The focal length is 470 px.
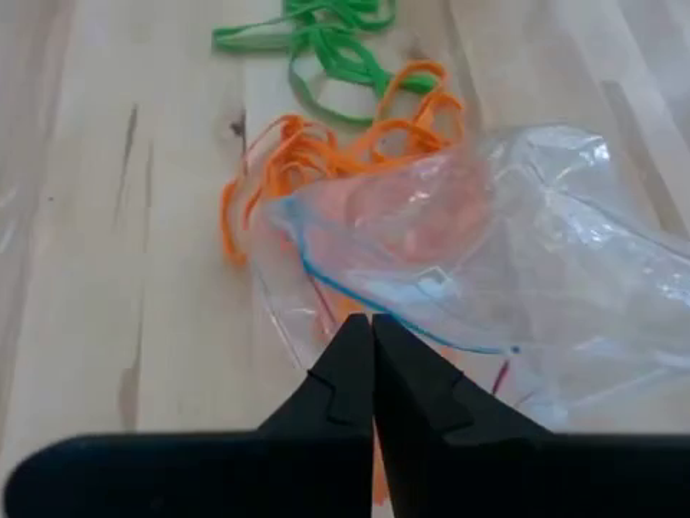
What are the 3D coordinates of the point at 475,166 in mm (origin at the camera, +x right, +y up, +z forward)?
(65, 47, 235)

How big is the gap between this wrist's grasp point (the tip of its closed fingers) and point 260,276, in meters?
0.101

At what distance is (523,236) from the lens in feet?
0.744

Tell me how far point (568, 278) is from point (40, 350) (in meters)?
0.229

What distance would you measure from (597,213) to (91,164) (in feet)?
0.813

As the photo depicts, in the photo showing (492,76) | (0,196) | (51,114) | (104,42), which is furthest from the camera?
(492,76)

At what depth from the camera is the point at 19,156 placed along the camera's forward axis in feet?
0.661

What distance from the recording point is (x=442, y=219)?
0.222 meters

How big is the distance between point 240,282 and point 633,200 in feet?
0.707

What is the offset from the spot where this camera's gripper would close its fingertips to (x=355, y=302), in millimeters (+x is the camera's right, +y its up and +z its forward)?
(-4, -1, 92)

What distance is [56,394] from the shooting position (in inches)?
6.57

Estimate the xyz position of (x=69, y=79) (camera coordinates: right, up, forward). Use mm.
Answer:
(-134, 87, 222)

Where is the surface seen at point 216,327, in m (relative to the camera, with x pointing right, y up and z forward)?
(-0.052, -0.028, 0.187)

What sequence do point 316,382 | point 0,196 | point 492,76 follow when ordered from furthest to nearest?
point 492,76 > point 0,196 > point 316,382

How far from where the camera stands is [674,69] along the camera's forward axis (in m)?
0.312

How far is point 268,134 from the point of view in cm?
23.0

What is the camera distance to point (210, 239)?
7.95 inches

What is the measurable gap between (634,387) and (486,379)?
0.235 ft

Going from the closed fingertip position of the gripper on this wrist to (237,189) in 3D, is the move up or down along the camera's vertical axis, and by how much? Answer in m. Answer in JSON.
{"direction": "up", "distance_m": 0.050}

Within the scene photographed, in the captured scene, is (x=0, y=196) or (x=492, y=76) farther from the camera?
(x=492, y=76)

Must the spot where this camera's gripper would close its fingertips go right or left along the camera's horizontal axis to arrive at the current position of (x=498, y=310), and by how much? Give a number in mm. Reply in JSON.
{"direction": "right", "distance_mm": 61}

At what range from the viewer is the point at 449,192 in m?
0.227

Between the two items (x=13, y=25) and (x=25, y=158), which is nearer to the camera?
(x=25, y=158)

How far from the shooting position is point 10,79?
0.709 ft

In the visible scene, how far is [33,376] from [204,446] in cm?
17.2

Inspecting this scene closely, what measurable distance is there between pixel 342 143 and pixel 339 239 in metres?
0.056
